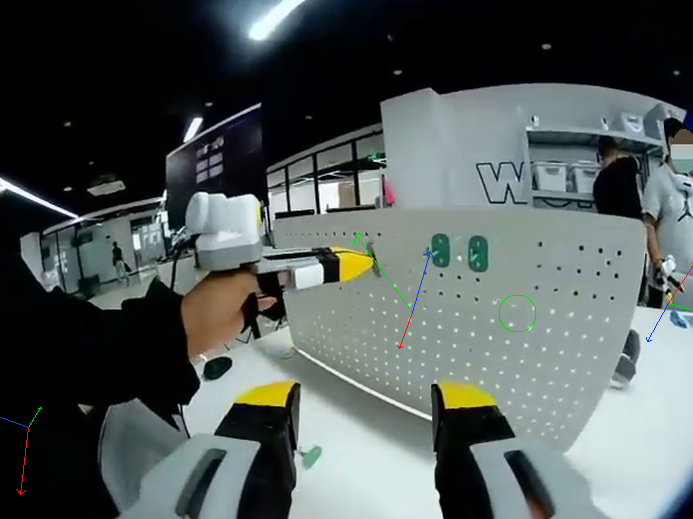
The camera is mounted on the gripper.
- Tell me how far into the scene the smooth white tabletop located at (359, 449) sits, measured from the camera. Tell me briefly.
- It's roughly 324 millimeters from the lens.
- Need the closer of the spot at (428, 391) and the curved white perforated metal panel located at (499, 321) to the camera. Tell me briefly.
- The curved white perforated metal panel located at (499, 321) sits closer.
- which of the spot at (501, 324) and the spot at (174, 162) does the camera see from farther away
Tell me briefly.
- The spot at (174, 162), I'd say.
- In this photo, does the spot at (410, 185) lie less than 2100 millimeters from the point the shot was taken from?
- No.
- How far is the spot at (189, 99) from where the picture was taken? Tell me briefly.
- About 1892 millimeters from the camera.
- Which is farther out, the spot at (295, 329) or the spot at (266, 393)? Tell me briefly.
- The farther one is the spot at (295, 329).
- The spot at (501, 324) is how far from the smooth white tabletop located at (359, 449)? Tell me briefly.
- It's about 305 millimeters.
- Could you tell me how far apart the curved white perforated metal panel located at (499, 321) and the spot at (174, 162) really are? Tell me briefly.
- About 1219 millimeters.
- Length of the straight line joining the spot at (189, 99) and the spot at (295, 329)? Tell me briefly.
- Looks like 2863 millimeters.
